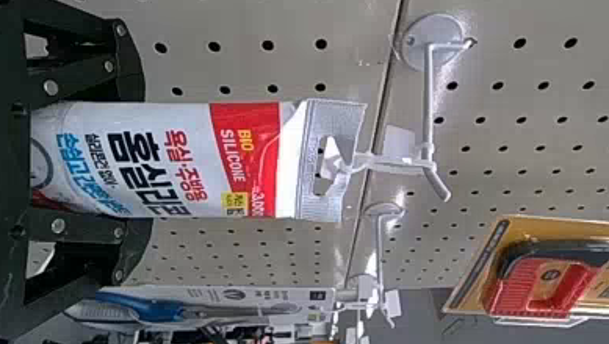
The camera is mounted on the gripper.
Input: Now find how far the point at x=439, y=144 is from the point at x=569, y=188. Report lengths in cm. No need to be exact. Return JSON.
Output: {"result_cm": 15}
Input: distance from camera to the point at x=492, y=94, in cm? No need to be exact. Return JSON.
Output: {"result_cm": 22}
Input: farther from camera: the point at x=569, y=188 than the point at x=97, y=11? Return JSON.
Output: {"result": true}
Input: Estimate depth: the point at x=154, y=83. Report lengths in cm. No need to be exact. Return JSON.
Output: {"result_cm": 21}
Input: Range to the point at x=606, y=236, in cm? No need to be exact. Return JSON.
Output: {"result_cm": 23}
